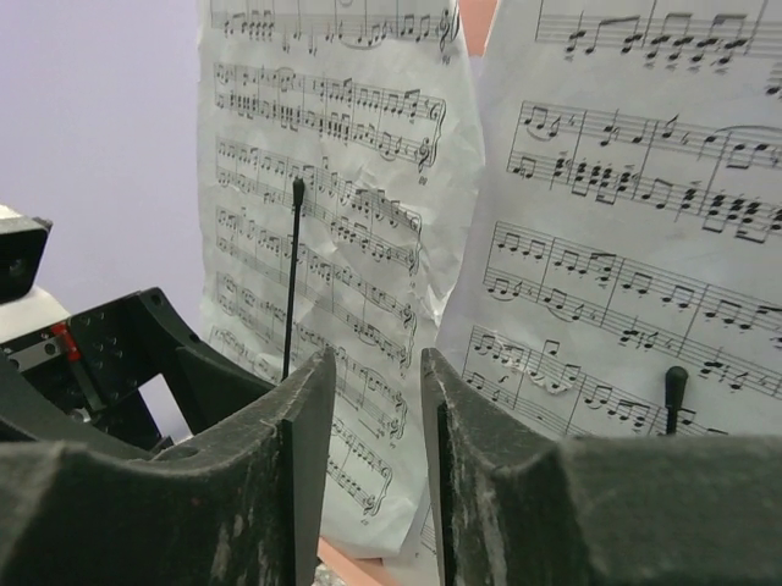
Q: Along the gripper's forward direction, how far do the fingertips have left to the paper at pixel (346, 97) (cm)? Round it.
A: 12 cm
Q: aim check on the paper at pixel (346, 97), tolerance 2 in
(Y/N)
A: Y
